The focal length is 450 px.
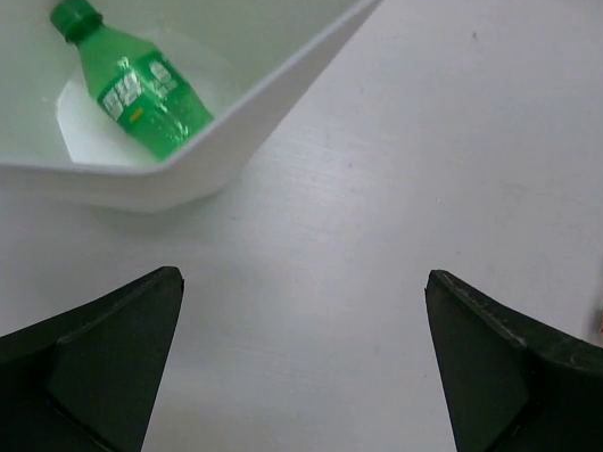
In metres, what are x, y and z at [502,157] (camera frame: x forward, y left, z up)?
(0.438, -0.201, 0.068)

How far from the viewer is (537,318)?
0.43 metres

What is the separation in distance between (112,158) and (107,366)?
0.30m

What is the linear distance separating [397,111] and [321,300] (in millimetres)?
191

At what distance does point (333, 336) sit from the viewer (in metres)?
0.39

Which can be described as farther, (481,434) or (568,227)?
(568,227)

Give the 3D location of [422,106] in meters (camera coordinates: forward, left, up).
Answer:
(0.427, -0.117, 0.115)

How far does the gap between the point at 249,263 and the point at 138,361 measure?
0.26 metres

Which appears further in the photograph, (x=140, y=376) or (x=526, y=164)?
(x=526, y=164)

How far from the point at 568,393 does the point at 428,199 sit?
1.211 feet

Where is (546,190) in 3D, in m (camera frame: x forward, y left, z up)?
(0.444, -0.250, 0.036)

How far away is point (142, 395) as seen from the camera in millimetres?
121

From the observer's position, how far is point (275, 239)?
388 mm

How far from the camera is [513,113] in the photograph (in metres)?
0.45

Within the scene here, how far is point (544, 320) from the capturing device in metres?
0.43

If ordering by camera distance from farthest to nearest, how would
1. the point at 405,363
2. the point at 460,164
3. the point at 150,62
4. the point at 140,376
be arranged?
1. the point at 460,164
2. the point at 405,363
3. the point at 150,62
4. the point at 140,376

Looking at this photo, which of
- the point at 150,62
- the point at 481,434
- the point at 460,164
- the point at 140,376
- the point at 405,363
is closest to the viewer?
the point at 481,434

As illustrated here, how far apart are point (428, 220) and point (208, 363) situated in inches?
9.21

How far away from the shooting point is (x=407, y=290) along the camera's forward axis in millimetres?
406

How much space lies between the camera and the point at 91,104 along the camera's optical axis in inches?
14.59

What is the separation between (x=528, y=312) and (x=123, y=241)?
379 millimetres

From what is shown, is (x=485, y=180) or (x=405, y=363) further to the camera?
(x=485, y=180)

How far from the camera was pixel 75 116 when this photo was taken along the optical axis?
36.8 centimetres
